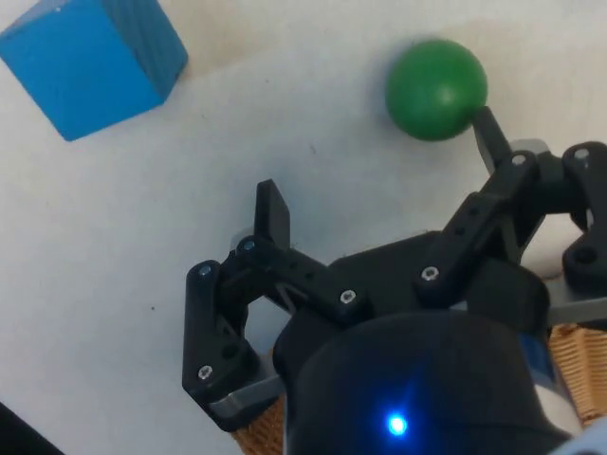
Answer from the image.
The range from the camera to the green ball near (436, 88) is 22.7 centimeters.
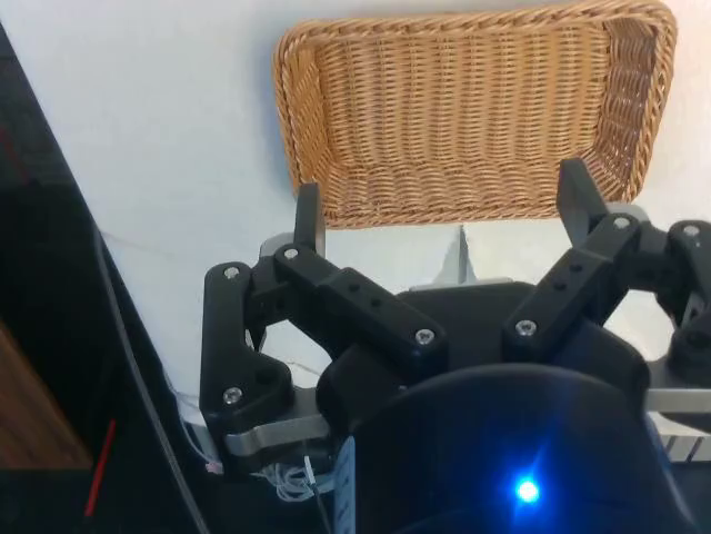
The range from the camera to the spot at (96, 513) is 113.4 centimeters.
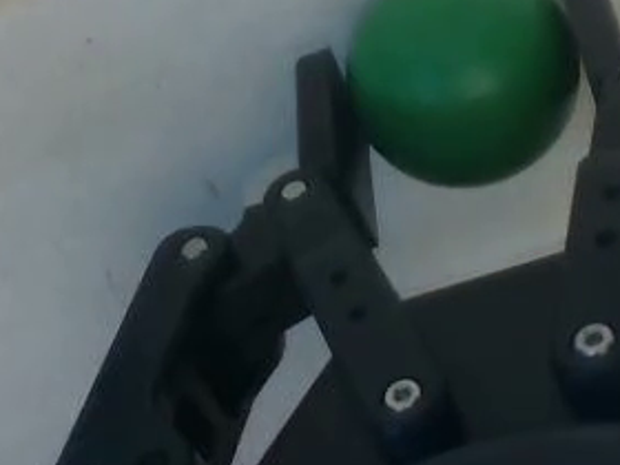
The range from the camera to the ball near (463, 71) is 23.0 centimeters.
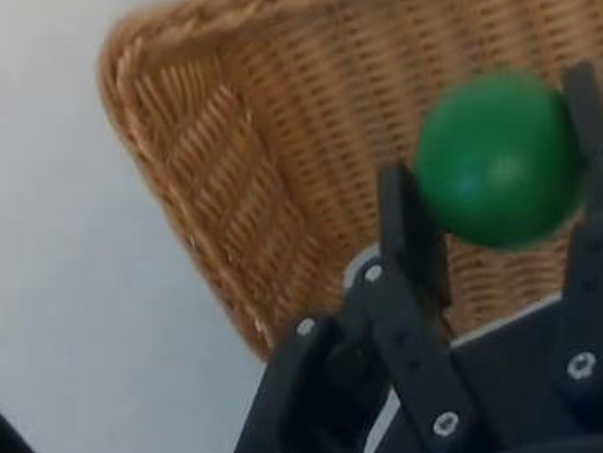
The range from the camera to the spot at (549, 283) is 44.6 centimeters.
